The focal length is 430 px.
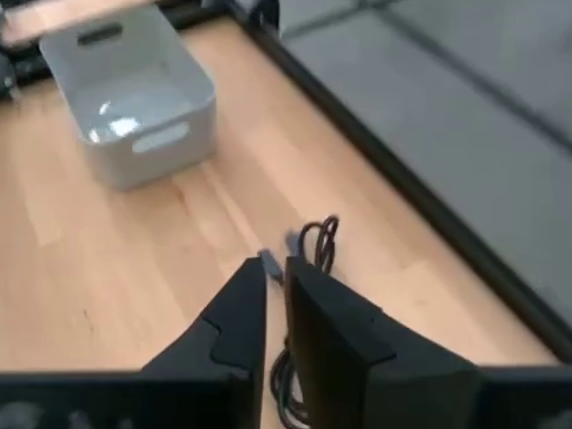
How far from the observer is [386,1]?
2084 millimetres

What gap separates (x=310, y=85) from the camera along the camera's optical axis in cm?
51.2

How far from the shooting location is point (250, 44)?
574 millimetres

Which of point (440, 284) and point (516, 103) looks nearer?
point (440, 284)

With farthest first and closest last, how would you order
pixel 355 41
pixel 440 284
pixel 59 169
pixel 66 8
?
pixel 355 41 > pixel 66 8 > pixel 59 169 > pixel 440 284

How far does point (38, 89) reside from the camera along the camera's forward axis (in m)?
0.507

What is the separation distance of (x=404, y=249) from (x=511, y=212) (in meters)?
1.185

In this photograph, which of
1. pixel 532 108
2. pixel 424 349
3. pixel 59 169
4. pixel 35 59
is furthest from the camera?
pixel 532 108

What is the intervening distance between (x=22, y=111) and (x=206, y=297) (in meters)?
0.333

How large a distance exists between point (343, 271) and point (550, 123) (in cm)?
161.2

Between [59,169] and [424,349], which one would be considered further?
[59,169]

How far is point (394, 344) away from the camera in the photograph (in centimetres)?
6.7

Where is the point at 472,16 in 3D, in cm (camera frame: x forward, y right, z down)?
(203.8, 83.6, -89.6)

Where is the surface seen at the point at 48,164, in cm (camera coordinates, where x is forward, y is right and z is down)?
(44.5, -25.8, -5.4)

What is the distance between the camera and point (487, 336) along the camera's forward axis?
375 mm

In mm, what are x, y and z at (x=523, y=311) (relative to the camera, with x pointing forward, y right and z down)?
(381, 194, 80)

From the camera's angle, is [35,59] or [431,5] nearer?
[35,59]

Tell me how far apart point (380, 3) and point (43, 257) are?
2.091 metres

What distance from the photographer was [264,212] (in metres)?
0.429

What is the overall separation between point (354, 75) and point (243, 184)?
1.460 meters

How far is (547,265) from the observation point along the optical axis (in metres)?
1.341

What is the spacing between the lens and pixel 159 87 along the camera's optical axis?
1.687ft

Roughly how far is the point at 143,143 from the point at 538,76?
6.173ft
